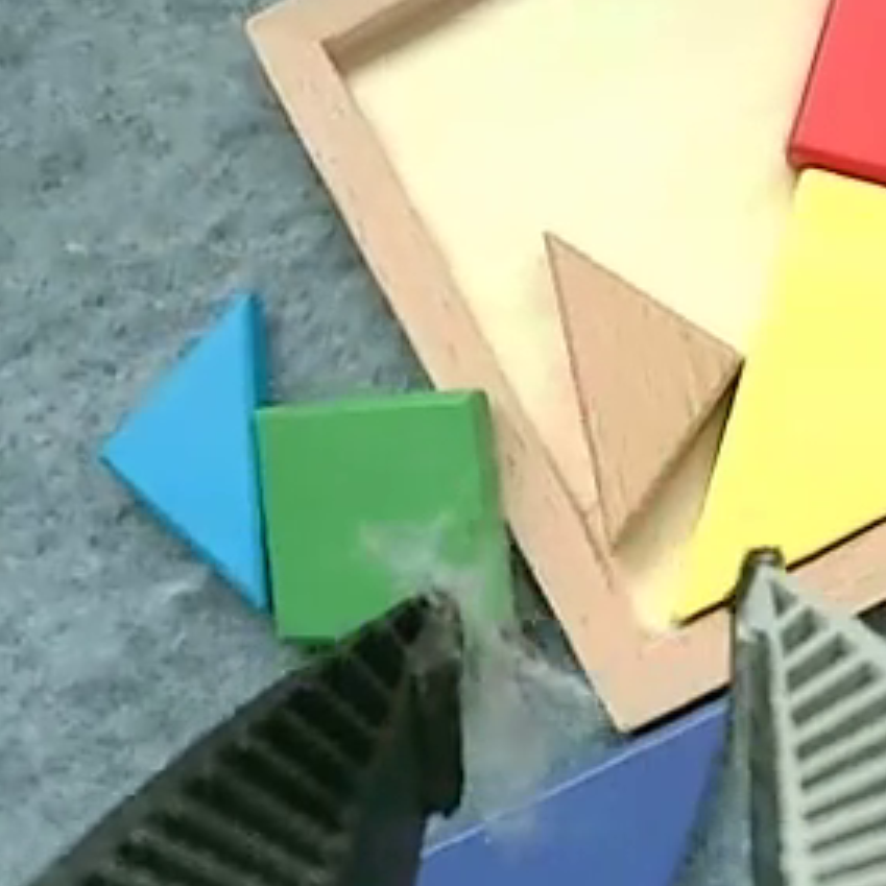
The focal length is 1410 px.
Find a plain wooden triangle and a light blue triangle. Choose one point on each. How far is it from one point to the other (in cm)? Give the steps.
Plain wooden triangle: pixel (649, 370), depth ≈ 20.2 cm
Light blue triangle: pixel (183, 452), depth ≈ 20.8 cm
Offset in the image plane ≈ 6.9 cm
Depth offset = 20.8 - 20.2 = 0.6 cm
Distance = √(offset in the image plane² + depth offset²) = √(6.9² + 0.6²) = 6.9 cm
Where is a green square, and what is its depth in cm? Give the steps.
Position in the image: (380, 483)
Edges: (268, 526), (499, 505)
Size in pixels = √((499 - 268)² + (526 - 505)²) = 232 px
True size ≈ 3.5 cm
Distance = focal length · true size / size in pixels = 1410 · 3.5 / 232 = 21.3 cm
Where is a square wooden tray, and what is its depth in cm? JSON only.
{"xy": [580, 45], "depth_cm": 21.6}
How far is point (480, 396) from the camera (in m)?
0.198
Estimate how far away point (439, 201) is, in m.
0.216
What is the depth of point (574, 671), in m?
0.205
